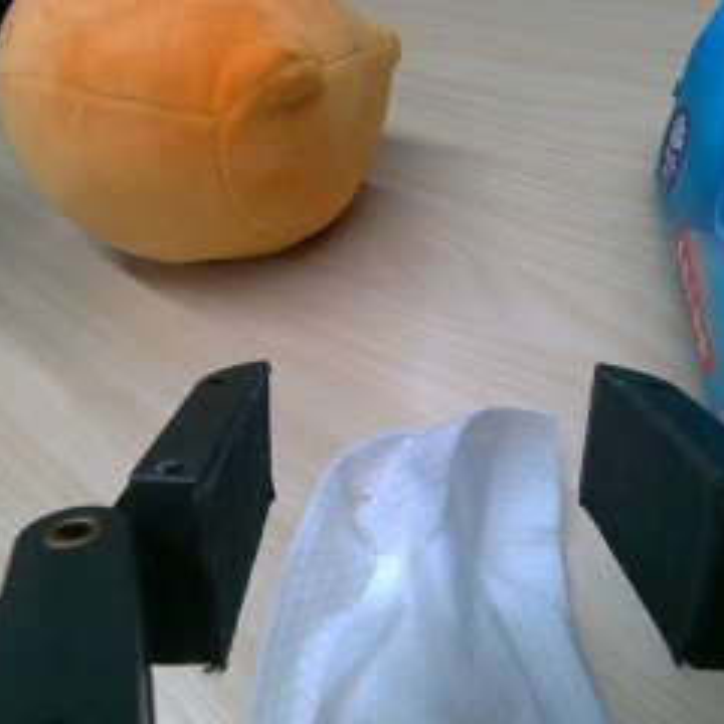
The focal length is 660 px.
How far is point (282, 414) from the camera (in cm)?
20.9
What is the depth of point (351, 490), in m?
0.162
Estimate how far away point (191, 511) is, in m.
0.070
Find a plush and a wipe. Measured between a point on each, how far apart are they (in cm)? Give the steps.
Plush: at (194, 110), depth ≈ 19.8 cm
Wipe: at (420, 625), depth ≈ 14.3 cm
Difference in the image plane ≈ 14.8 cm
Depth difference = 19.8 - 14.3 = 5.5 cm
Total distance = √(difference in the image plane² + depth difference²) = √(14.8² + 5.5²) = 15.8 cm
